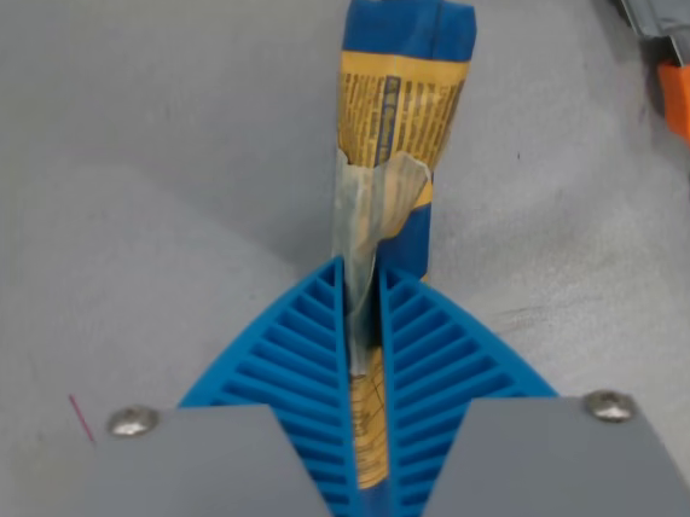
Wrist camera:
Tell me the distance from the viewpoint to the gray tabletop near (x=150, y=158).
20.1 centimeters
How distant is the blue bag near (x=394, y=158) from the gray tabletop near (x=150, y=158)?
7.8 centimeters
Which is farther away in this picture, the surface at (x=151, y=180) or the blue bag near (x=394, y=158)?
The surface at (x=151, y=180)
